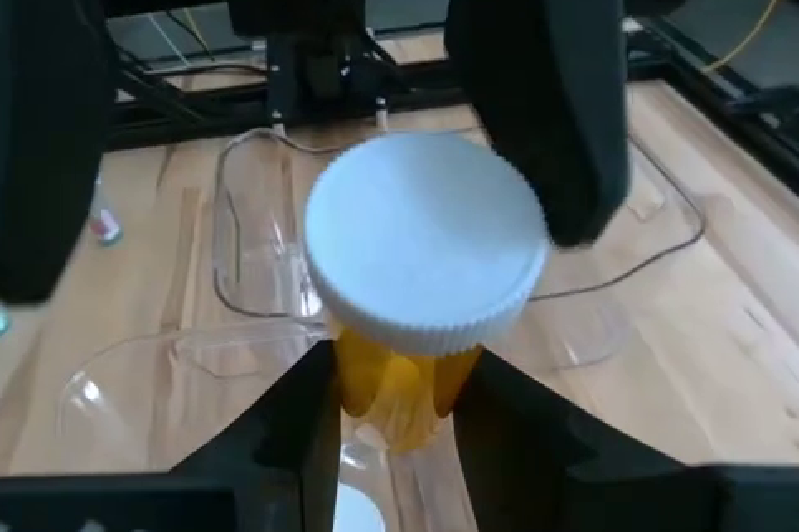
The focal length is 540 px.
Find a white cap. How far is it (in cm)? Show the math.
Position in the image: (426, 222)
Edge pixels: (311, 190), (530, 290)
Size in pixels = sqrt((530 - 311)**2 + (290 - 190)**2) = 241 px
Actual size ~ 3.0 cm
Depth = focal length * actual size / size in pixels = 540 * 3.0 / 241 = 6.7 cm
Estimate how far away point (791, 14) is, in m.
2.65
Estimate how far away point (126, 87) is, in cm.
52.4
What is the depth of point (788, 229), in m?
0.41
